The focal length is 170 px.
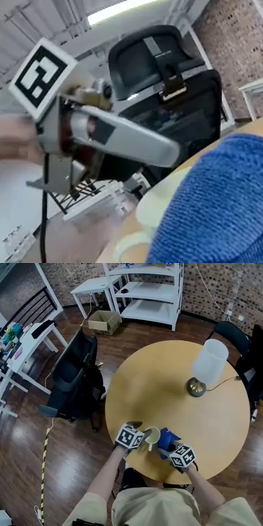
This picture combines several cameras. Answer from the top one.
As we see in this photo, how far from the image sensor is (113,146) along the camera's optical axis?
15.5 centimetres

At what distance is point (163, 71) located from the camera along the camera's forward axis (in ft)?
1.778

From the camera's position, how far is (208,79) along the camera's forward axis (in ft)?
2.128

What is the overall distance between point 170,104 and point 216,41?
3.294 meters

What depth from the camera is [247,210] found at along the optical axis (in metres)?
0.059

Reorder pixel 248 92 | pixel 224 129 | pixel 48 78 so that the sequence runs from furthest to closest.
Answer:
pixel 224 129 → pixel 248 92 → pixel 48 78

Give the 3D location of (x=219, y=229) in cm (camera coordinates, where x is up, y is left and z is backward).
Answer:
(-4.1, -3.7, -6.0)

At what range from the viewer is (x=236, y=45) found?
264.2 cm

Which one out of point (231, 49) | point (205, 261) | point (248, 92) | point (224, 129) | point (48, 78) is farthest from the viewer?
point (224, 129)

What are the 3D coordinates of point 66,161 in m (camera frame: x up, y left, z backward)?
(-0.029, 0.069, -0.181)

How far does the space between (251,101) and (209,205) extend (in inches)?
110.43

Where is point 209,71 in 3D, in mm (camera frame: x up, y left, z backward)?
(249, -293, -650)

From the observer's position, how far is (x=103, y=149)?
15.9cm

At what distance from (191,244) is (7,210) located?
16.365ft

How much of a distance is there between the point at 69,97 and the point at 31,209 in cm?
494.3

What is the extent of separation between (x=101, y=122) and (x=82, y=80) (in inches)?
2.36

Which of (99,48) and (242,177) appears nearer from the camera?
(242,177)

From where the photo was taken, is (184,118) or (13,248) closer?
(184,118)

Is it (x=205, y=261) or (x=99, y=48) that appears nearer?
(x=205, y=261)

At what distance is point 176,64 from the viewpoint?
546mm

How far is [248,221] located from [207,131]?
754 millimetres

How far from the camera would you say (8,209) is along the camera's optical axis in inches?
142.47

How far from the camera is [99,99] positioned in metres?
0.210
